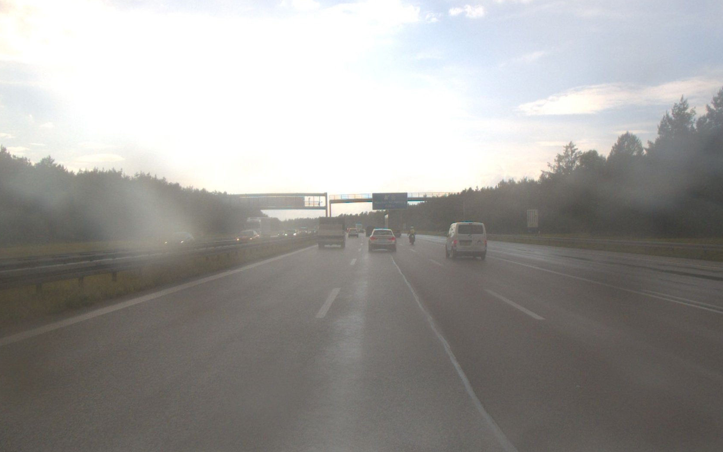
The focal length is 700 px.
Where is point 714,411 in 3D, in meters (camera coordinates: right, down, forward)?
(3.03, 1.51, 5.88)

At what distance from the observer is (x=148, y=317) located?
41.1 feet

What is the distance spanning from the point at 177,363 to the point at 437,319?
4912 mm

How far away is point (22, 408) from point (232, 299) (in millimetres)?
9187

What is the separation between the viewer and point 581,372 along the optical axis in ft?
24.7

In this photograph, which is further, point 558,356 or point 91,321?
point 91,321

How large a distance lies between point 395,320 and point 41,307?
20.5 ft

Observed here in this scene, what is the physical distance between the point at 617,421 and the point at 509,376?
1.69 m

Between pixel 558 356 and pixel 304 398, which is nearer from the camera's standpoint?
pixel 304 398

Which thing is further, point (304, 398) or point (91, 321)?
point (91, 321)

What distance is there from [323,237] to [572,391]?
45.9 meters

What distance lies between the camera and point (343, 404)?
626cm

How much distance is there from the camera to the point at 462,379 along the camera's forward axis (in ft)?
23.7

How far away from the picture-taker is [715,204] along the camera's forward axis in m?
52.4

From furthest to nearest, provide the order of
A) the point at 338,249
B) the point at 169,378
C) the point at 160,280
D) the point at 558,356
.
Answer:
the point at 338,249 → the point at 160,280 → the point at 558,356 → the point at 169,378

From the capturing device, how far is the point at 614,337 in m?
9.97

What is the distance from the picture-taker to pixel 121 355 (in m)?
8.64

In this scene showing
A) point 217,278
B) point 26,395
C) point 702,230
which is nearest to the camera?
point 26,395

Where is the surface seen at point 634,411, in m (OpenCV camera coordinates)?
(2.32, 1.51, 5.86)

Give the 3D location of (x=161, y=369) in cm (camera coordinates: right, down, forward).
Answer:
(-222, 152, 785)

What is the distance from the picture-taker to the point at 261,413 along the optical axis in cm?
596

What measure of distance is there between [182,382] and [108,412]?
1.30 m

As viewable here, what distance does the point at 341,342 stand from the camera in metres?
9.73
